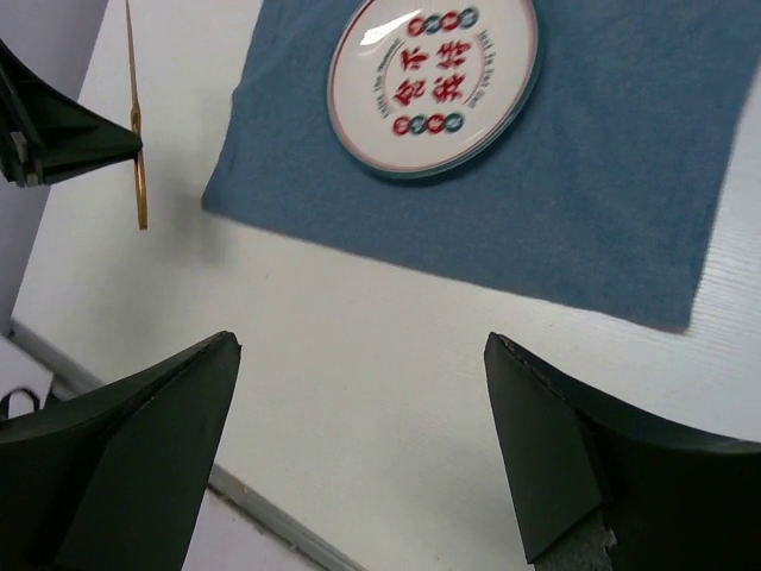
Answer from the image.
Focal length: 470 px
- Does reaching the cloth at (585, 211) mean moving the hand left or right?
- Right.
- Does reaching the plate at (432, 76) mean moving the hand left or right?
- Right.
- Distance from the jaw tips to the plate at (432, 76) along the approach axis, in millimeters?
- 329mm.
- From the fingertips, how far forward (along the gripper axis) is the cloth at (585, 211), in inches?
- 7in.
